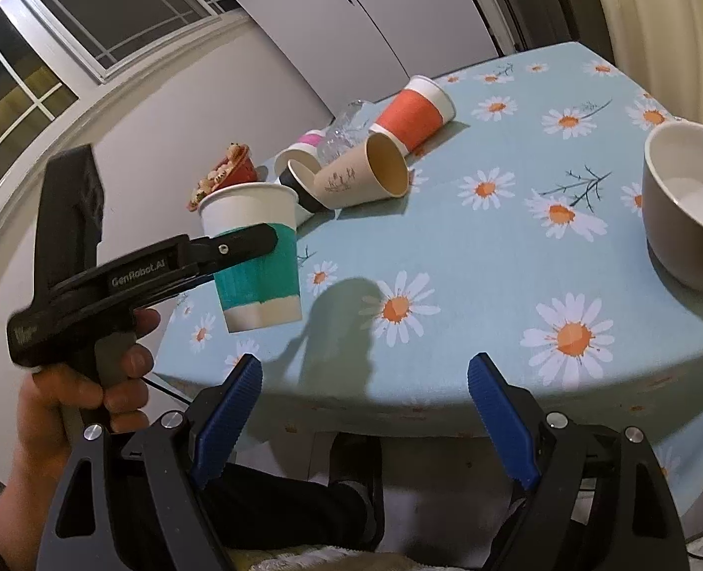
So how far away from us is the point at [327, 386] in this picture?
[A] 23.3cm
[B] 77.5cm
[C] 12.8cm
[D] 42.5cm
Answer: A
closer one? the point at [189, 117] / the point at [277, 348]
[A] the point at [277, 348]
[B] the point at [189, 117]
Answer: A
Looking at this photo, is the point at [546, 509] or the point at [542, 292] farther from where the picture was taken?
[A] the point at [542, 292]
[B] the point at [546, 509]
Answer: A
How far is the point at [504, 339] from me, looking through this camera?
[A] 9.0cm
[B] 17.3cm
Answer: B
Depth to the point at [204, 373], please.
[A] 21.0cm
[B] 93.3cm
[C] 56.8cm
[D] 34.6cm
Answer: D
